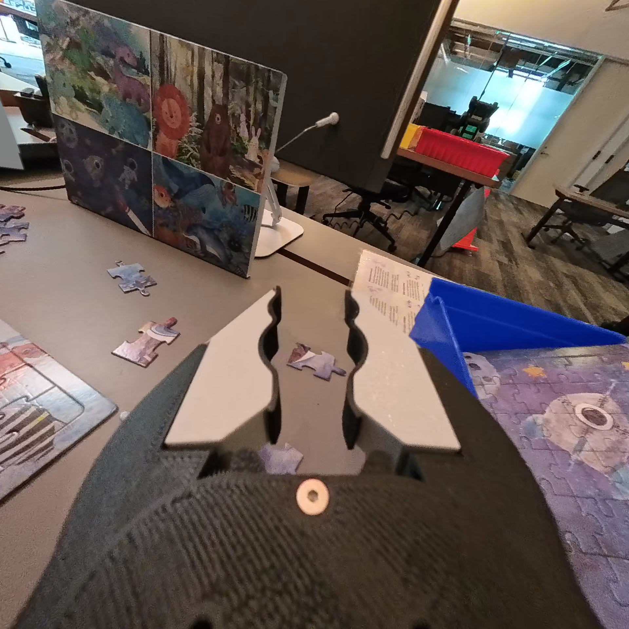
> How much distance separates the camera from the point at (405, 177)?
The depth is 1535 millimetres.
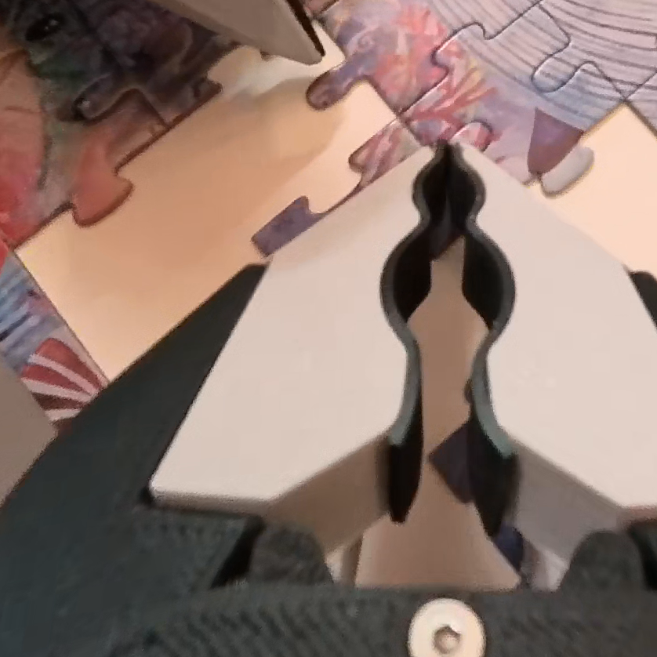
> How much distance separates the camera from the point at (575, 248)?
The depth is 93 millimetres.
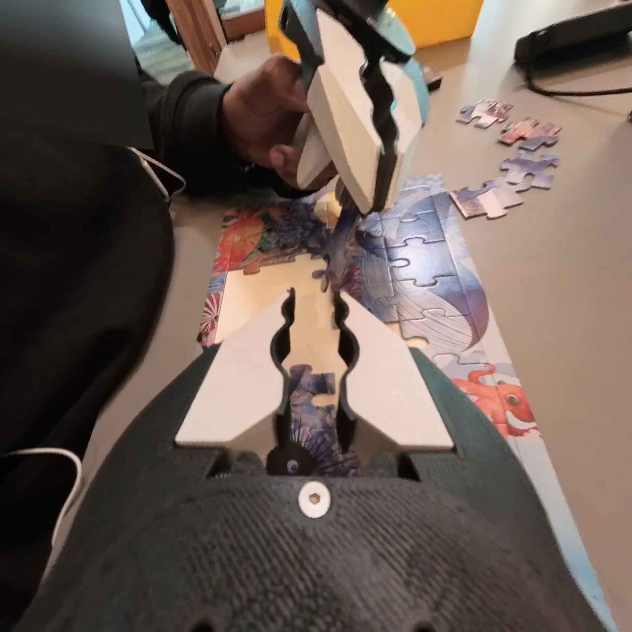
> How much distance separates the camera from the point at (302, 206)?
The depth is 264 millimetres.
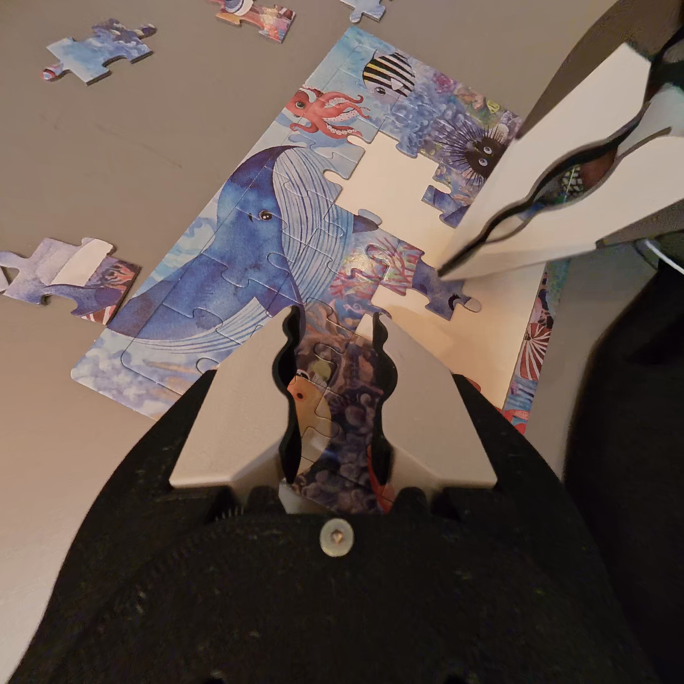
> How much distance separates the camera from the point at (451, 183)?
The depth is 195 millimetres.
